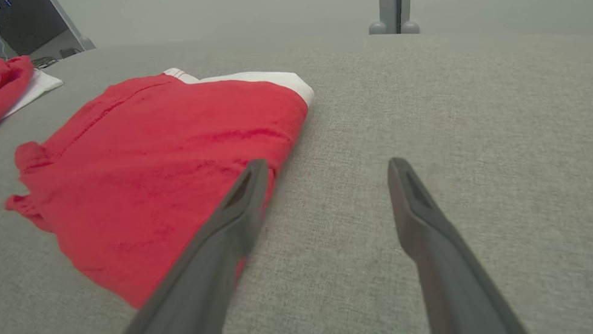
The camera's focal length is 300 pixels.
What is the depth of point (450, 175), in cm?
18.6
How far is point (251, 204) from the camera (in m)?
0.084
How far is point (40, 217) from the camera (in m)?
0.171
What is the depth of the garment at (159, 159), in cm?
18.5
